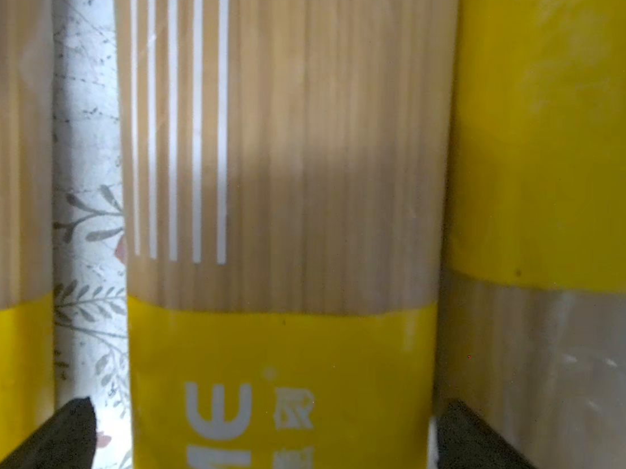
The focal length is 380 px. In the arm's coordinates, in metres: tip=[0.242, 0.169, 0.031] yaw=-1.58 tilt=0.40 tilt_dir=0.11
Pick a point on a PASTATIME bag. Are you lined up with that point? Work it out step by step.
PASTATIME bag: at (277, 402)
Spot straight below the gripper: (262, 421)
Offset right in the image ≈ 0.004 m
Offset up in the image ≈ 0.010 m
Image right, in the arm's axes = (cos(yaw), sin(yaw)) = (cos(-1.58), sin(-1.58)) = (-0.009, -1.000)
Image up, in the arm's axes = (-sin(yaw), cos(yaw)) = (1.000, -0.009)
Move = offset right · image right + offset up · image up = 0.004 · (-0.009, -1.000) + 0.010 · (1.000, -0.009) = (0.010, -0.004) m
Goal = tip + move = (0.242, 0.169) + (0.010, -0.004) = (0.252, 0.165) m
Distance to move = √(0.010² + (-0.004)²) = 0.011 m
Lined up (within 0.02 m)? 0.011 < 0.02, so yes
